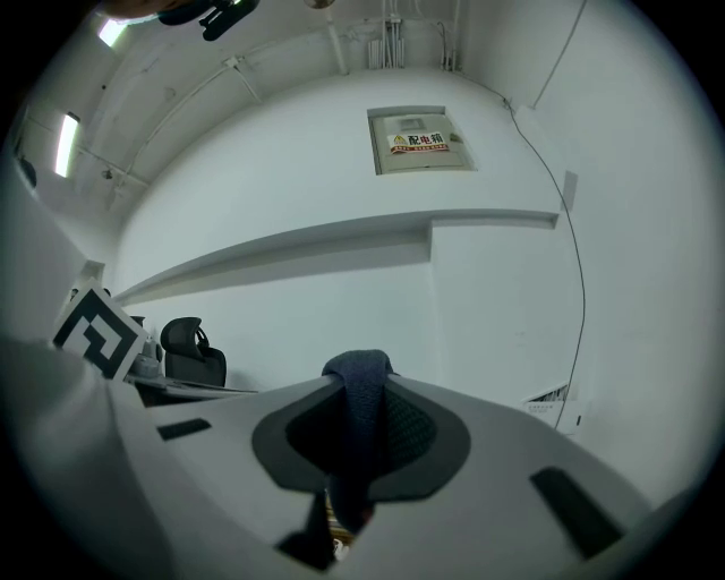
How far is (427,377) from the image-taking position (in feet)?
2.092

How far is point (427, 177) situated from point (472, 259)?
36.9cm

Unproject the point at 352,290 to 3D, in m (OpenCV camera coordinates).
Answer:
(-0.054, 0.012, 0.712)

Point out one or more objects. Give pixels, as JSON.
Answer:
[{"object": "cloth", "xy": [360, 374]}]

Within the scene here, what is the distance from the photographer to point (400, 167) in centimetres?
65.9

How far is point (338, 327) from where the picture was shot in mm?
706

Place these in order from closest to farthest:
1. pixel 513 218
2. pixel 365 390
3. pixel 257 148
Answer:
pixel 365 390
pixel 513 218
pixel 257 148

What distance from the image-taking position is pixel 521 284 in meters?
0.535

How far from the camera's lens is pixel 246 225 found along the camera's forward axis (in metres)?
0.676

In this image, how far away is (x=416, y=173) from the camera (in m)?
0.595

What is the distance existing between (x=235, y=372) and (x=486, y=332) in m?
1.234

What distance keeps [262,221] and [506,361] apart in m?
1.164

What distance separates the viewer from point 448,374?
1.823 feet

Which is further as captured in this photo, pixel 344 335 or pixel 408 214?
pixel 344 335

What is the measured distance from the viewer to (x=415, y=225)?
66.6 centimetres

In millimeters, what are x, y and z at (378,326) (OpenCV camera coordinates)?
(53, 160, 684)

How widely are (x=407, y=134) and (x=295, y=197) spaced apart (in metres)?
0.649

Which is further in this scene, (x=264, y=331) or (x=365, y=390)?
(x=264, y=331)
